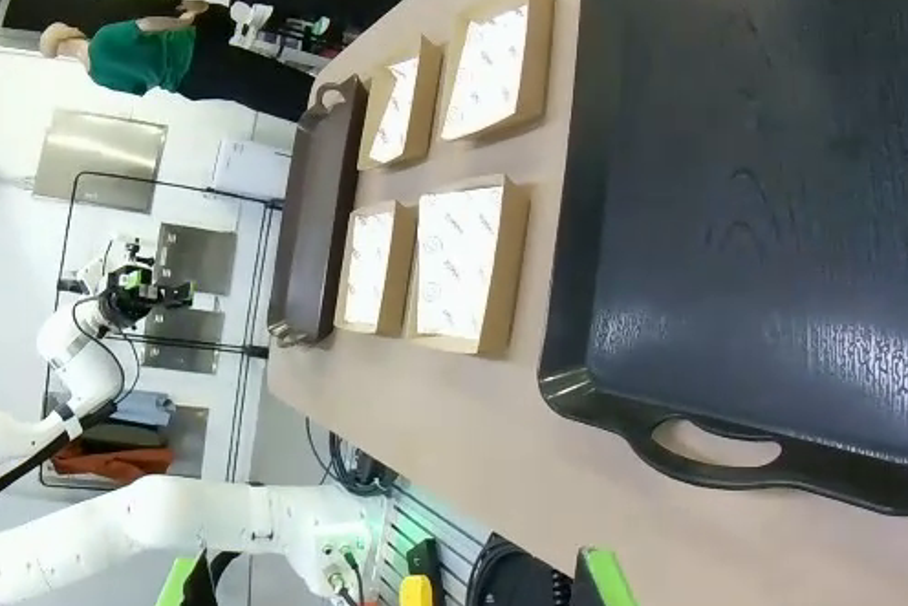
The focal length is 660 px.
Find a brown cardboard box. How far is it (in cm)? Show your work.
Position in the image: (379, 244)
Endpoints: (367, 331), (386, 205)
Size in pixels = √((386 - 367)² + (331 - 205)²) = 127 px
Real size ≈ 14.3 cm
Distance = focal length · real size / size in pixels = 660 · 14.3 / 127 = 74.3 cm
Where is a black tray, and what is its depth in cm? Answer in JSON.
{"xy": [323, 176], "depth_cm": 93.7}
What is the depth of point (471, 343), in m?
0.54
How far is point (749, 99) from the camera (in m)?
0.31
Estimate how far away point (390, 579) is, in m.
0.96
